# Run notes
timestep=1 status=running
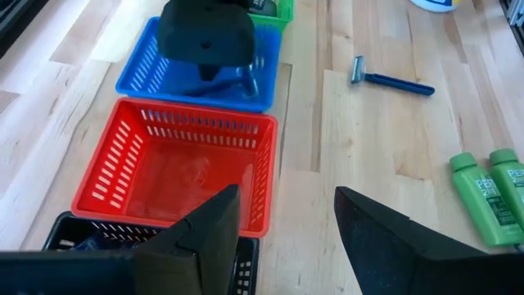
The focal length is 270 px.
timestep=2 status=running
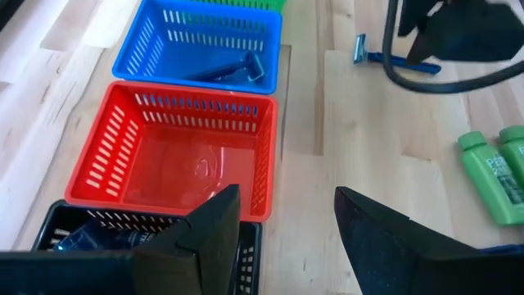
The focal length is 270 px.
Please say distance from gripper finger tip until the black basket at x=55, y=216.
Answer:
Close to 18 cm.
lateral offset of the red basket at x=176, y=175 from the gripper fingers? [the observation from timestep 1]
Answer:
About 10 cm left, I think.
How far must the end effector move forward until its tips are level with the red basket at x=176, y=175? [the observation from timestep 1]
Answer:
The red basket at x=176, y=175 is 15 cm ahead.
